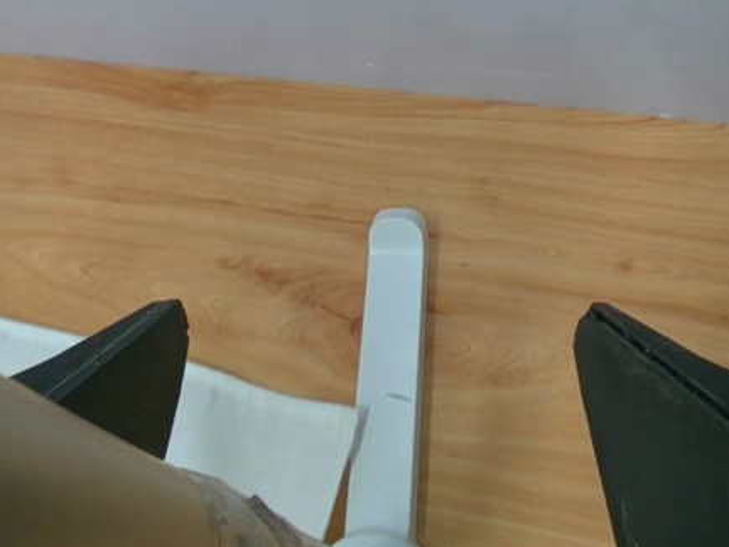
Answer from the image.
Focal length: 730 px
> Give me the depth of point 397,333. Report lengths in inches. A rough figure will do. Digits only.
14
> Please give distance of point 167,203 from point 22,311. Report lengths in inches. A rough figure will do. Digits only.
4
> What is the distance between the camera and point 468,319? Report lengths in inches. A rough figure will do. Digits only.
15
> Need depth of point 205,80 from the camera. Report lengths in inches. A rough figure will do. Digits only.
19
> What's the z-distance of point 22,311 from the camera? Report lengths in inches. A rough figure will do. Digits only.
17
